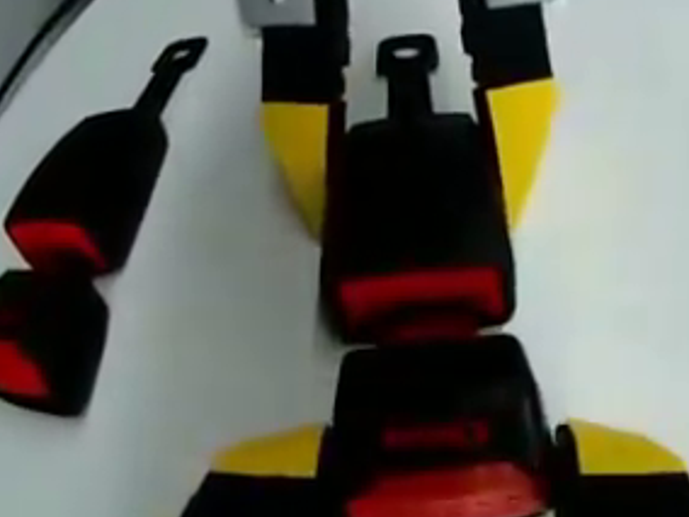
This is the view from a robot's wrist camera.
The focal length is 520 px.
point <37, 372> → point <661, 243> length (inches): 8.1
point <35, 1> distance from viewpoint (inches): 57.1
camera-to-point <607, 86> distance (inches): 7.6
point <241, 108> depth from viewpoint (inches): 8.9
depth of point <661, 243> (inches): 5.8
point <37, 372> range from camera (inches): 5.3
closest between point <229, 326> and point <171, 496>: point <171, 496>
